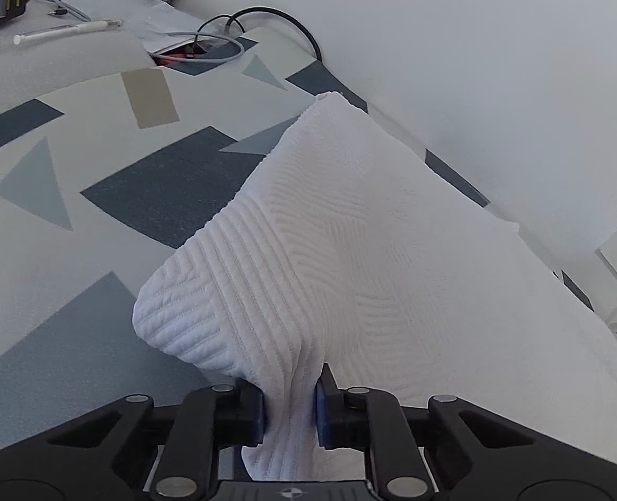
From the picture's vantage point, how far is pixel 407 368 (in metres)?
0.211

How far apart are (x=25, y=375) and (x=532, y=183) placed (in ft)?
1.872

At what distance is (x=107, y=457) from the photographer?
0.061 metres

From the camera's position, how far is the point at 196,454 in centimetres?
6.8

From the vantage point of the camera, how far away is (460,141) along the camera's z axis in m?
0.487

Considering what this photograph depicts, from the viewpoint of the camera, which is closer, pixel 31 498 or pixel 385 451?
pixel 31 498

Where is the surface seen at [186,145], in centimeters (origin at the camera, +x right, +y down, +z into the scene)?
(-9.1, -8.0, 28.1)

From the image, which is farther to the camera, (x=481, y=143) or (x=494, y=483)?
(x=481, y=143)

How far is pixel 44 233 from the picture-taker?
0.580 feet

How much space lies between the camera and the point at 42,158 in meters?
0.197

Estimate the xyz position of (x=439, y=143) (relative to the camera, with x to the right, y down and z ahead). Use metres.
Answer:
(0.175, -0.144, 0.497)

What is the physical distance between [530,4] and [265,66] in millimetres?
341

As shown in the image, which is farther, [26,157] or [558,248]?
[558,248]

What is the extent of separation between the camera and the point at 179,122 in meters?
0.295

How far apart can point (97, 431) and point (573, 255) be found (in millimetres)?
619

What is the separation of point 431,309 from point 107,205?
8.49 inches

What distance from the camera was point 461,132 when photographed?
0.481 metres
